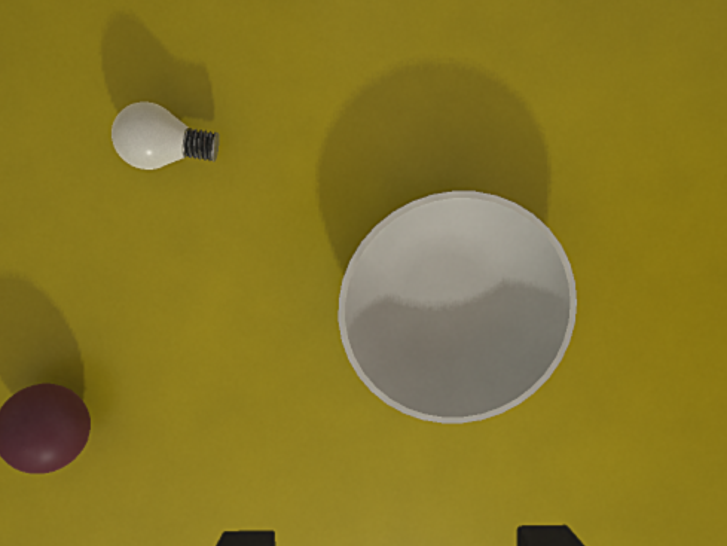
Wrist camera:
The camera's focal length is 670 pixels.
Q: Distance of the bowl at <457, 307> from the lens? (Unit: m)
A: 0.340 m
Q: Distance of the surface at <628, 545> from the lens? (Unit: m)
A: 0.378 m
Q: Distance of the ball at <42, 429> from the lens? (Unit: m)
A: 0.304 m
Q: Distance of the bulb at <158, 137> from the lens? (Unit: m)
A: 0.293 m
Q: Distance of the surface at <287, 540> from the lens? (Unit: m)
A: 0.367 m
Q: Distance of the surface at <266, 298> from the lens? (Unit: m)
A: 0.338 m
